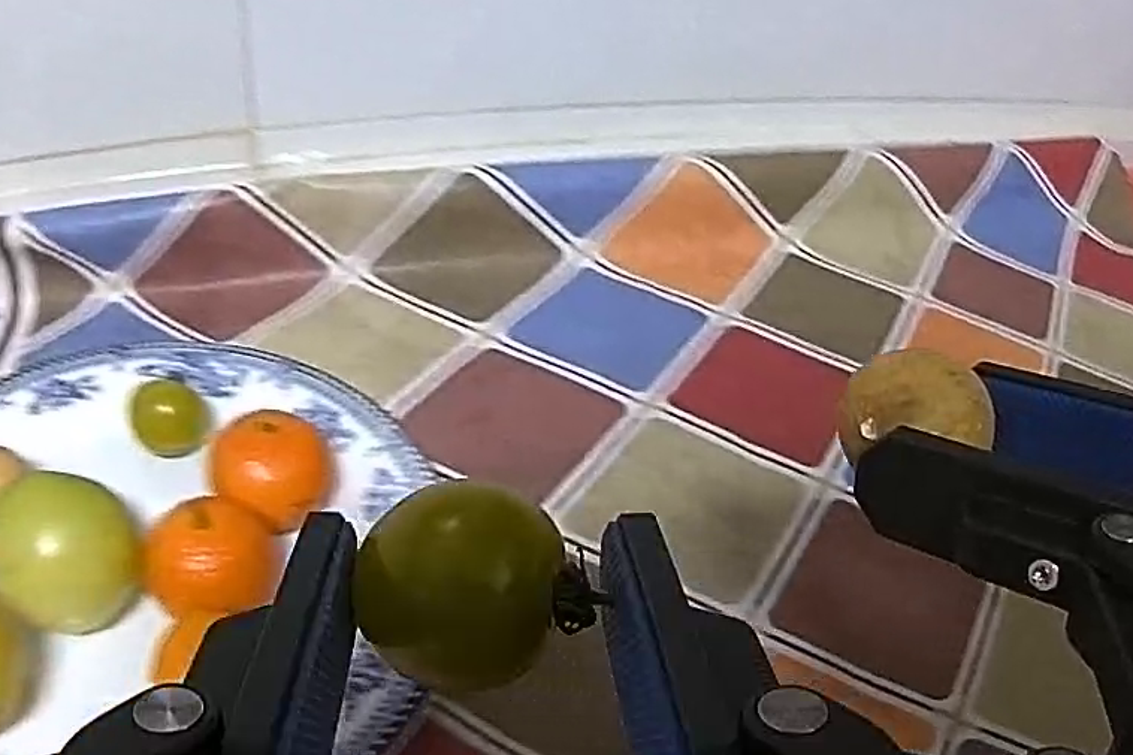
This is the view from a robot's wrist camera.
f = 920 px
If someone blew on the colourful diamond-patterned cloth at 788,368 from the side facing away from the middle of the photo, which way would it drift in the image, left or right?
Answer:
Left.
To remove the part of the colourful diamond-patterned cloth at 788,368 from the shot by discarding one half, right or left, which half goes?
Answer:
Right.
